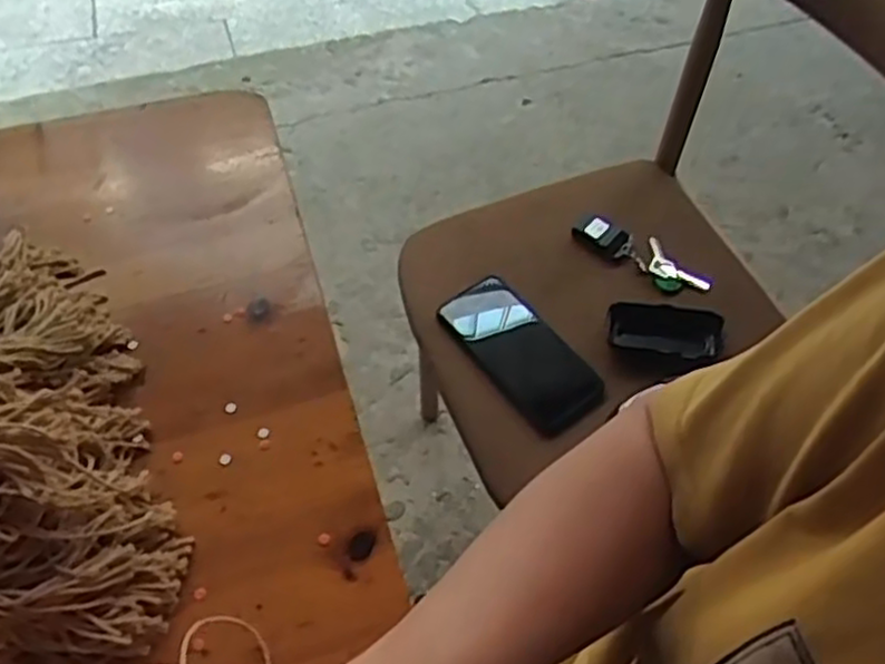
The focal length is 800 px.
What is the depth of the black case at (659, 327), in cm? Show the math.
Edges: (609, 322), (722, 339)
Real size across the view: about 11.0 cm
Size in pixels = sqrt((722 - 609)^2 + (339 - 322)^2) = 114 px
Depth = focal length * real size / size in pixels = 800 * 11.0 / 114 = 77.2 cm
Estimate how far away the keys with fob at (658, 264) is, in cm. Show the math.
Edges: (580, 221), (708, 291)
Real size across the view: about 15.1 cm
Size in pixels = sqrt((708 - 580)^2 + (291 - 221)^2) = 146 px
Depth = focal length * real size / size in pixels = 800 * 15.1 / 146 = 82.7 cm
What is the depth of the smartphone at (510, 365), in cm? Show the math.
Edges: (458, 293), (582, 417)
Real size across the view: about 16.8 cm
Size in pixels = sqrt((582 - 458)^2 + (417 - 293)^2) = 175 px
Depth = focal length * real size / size in pixels = 800 * 16.8 / 175 = 76.8 cm
